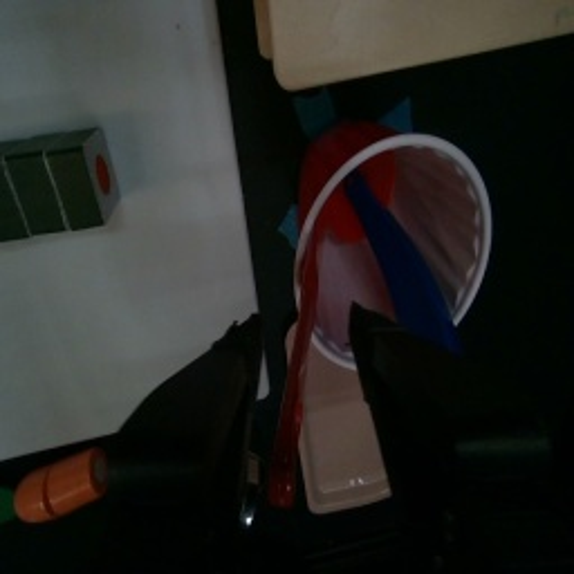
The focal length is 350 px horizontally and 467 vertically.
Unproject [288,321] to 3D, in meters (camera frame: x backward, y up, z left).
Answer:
(-0.321, -0.023, 0.001)

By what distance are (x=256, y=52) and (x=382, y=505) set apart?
1.388 feet

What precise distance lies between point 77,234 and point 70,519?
0.264 metres

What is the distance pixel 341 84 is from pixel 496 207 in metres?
0.167

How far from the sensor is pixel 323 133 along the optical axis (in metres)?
0.250

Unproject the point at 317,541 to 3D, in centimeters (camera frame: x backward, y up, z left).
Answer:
(-46.6, -25.4, -3.7)

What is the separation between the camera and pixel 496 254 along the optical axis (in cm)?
32.8

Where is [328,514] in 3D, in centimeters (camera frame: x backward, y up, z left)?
(-44.6, -21.7, -5.0)

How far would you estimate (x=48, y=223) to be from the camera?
21.7 cm

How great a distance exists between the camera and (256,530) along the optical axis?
437 millimetres

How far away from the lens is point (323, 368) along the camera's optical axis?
35.0 cm

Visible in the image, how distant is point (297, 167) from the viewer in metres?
0.267

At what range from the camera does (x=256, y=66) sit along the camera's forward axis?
23.6cm

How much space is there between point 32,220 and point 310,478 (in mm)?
336

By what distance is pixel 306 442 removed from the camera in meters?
0.389

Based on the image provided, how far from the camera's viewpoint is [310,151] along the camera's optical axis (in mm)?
246
